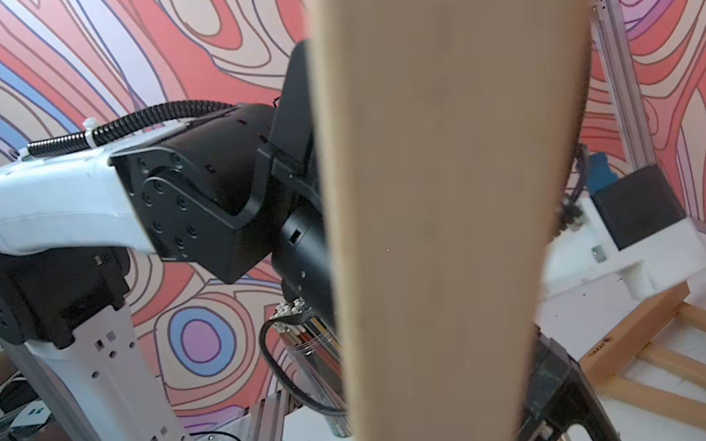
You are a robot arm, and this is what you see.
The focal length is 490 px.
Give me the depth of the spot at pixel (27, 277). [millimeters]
About 399 millimeters
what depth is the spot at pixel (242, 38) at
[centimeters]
About 72.5 centimeters
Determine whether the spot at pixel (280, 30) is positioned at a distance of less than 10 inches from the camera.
Nope
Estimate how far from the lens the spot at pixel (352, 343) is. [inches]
About 1.8 inches
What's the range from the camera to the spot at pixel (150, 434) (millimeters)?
About 493 millimeters
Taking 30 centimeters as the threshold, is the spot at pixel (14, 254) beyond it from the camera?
Yep
